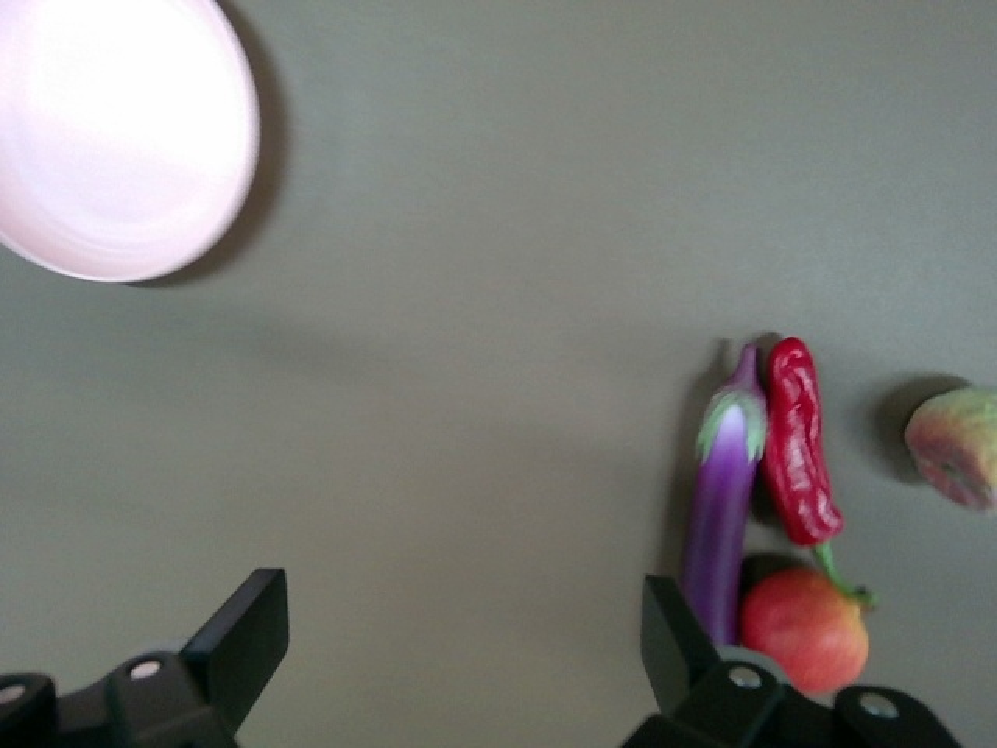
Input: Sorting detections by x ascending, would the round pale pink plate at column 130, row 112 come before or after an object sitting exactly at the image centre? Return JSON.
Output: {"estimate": "before"}
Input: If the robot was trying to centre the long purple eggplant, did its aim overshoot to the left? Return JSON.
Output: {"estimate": "yes"}
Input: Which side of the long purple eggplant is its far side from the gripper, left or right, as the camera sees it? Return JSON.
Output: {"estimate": "right"}
